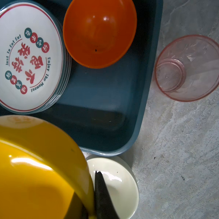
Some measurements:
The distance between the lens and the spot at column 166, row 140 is 254 millimetres.
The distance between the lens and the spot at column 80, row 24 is 202 millimetres.
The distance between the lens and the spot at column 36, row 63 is 227 millimetres.
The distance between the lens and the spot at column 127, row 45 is 179 millimetres.
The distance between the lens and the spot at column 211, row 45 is 159 millimetres.
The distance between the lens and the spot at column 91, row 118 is 257 millimetres.
